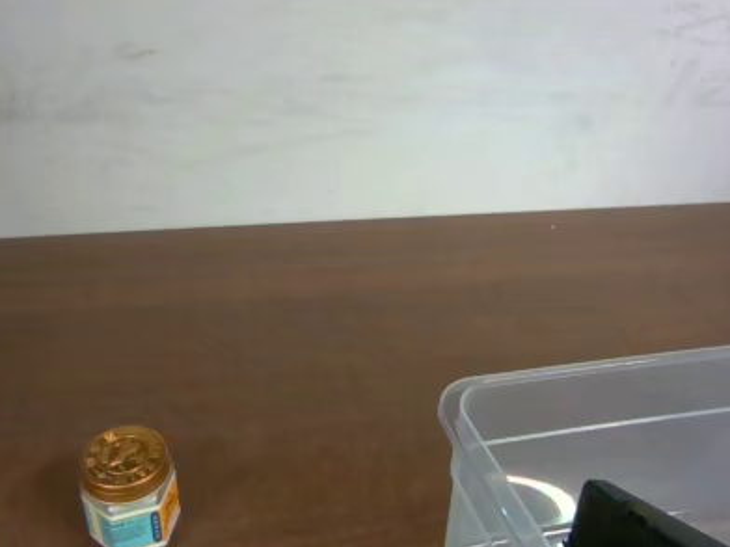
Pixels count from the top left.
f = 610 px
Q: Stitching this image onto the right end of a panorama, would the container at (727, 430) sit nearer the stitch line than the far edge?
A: No.
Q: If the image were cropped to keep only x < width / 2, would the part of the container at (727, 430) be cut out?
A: Yes.
